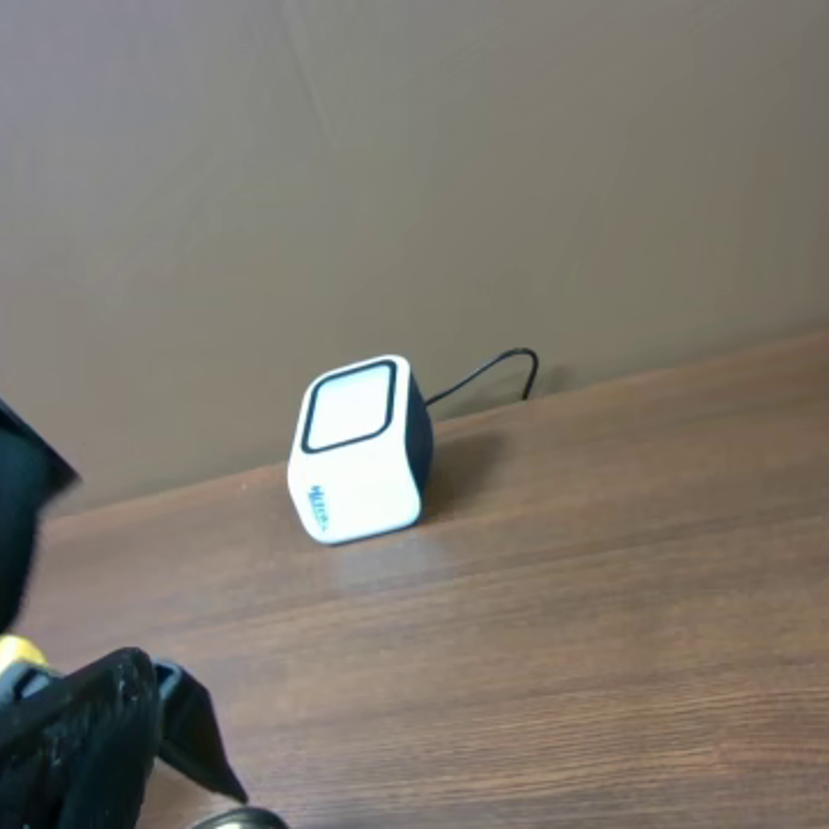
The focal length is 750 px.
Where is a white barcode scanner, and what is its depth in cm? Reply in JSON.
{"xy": [367, 440], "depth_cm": 51.0}
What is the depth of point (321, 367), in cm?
67.2
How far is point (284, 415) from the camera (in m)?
0.70
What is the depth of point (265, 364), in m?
0.68
